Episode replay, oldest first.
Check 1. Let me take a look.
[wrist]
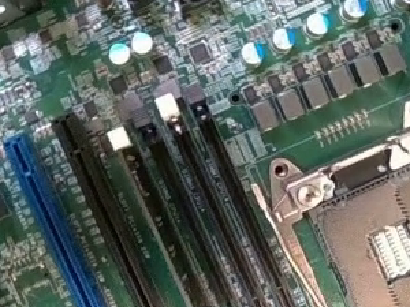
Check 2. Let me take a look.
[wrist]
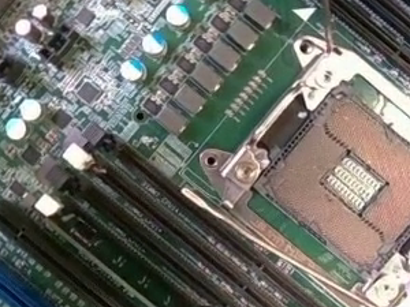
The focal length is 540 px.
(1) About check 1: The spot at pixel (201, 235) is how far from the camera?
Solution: 20.5 cm.
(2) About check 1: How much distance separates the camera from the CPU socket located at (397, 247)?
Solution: 21.0 cm.
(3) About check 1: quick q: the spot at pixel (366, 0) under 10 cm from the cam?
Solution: No.
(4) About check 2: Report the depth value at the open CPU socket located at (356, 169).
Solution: 20.8 cm.
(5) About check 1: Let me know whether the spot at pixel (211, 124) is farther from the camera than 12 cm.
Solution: Yes.
